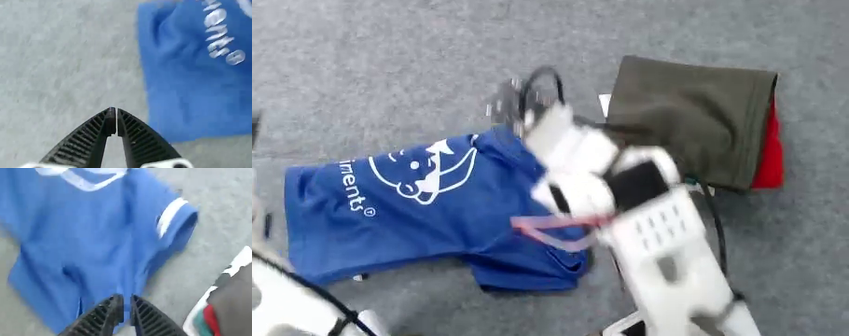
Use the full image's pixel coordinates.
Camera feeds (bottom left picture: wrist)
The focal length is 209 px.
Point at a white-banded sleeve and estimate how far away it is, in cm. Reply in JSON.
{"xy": [173, 214], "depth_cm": 22.8}
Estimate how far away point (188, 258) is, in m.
0.26
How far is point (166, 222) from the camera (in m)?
0.23
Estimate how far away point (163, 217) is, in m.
0.23
